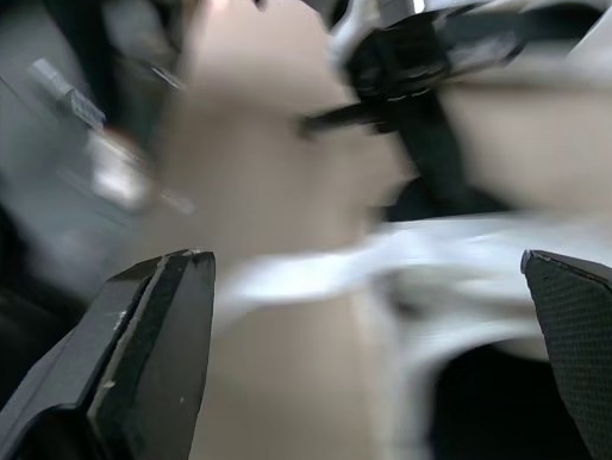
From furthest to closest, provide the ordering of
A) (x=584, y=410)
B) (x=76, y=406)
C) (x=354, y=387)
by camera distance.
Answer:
1. (x=354, y=387)
2. (x=584, y=410)
3. (x=76, y=406)

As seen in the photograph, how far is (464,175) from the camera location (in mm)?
238

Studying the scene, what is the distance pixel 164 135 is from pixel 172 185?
5.6 centimetres

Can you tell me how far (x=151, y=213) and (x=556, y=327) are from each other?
0.761 ft

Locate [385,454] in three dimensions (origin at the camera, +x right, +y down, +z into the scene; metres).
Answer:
(0.031, 0.088, 0.183)

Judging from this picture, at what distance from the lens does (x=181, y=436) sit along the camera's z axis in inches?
2.91

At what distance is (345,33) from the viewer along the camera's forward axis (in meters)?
0.23

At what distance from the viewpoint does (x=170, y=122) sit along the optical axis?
1.106ft

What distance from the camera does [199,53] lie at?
0.39 m

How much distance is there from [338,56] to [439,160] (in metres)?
0.08

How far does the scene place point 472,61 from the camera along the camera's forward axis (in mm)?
229

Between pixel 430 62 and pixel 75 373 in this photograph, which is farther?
pixel 430 62

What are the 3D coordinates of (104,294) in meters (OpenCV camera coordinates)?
(-0.030, 0.010, 0.071)

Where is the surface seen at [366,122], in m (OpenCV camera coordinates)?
(0.033, -0.059, 0.255)

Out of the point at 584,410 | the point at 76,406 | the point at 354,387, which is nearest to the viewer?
the point at 76,406

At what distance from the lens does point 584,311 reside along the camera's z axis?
0.08m

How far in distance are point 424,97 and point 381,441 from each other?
16.2 centimetres

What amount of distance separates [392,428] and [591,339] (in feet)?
0.42

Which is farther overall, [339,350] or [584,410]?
[339,350]

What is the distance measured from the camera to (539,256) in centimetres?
9.5

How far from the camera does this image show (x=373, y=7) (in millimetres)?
197

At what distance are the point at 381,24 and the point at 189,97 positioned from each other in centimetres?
19.7
